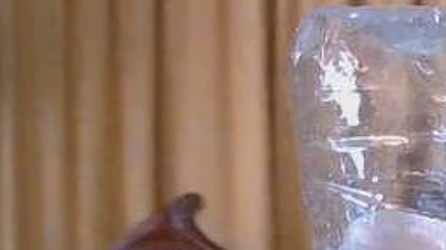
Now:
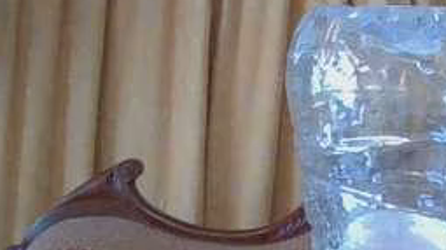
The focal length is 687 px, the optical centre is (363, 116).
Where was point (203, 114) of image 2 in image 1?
[267, 135]
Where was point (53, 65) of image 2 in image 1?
[105, 95]
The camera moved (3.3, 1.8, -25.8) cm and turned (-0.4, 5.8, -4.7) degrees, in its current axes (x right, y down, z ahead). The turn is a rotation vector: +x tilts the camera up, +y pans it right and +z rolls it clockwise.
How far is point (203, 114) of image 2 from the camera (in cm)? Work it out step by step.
Match in image 1: (267, 135)
Lens distortion: small
Corrected for the turn = (267, 135) rotated by (0.4, -5.8, 4.7) degrees = (194, 120)
Parallax in x = 194 - 203 = -9 px, too small to triangulate
Depth by eye: about 243.3 cm
